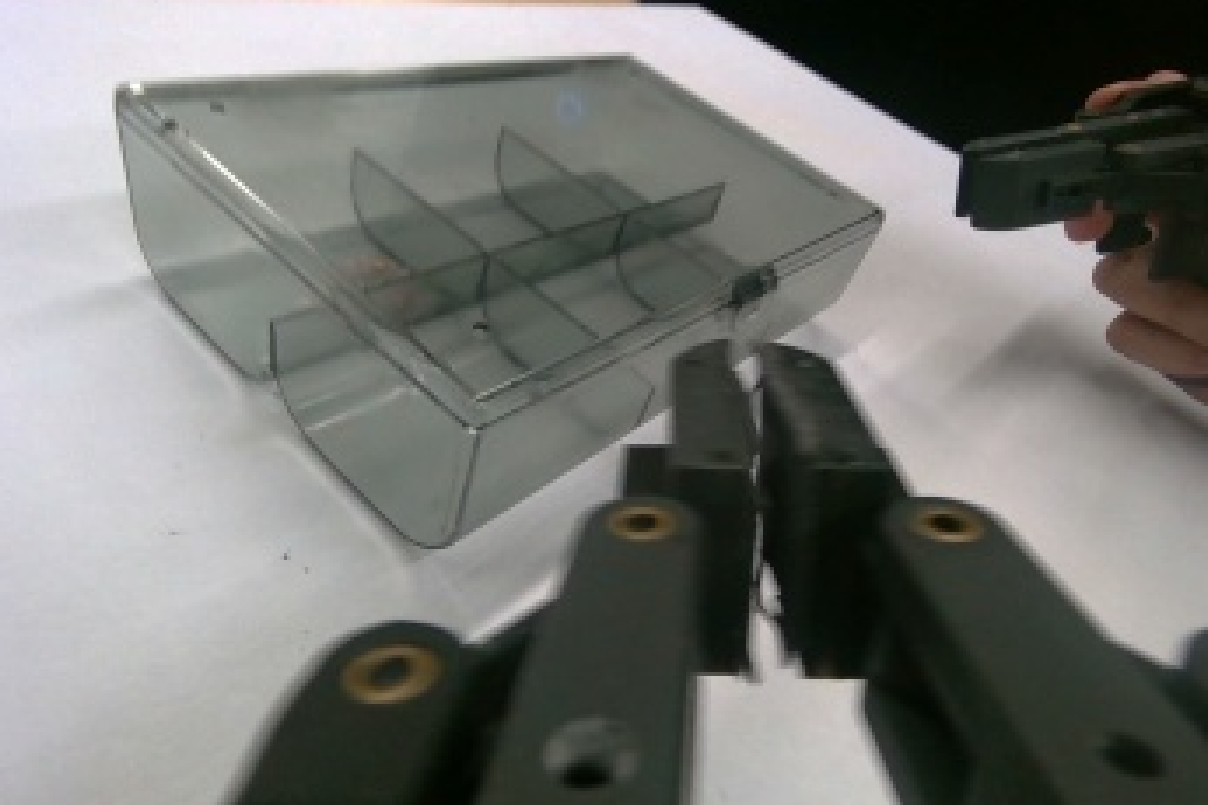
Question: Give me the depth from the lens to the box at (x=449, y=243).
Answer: 8.7in

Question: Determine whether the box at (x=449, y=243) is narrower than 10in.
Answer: yes

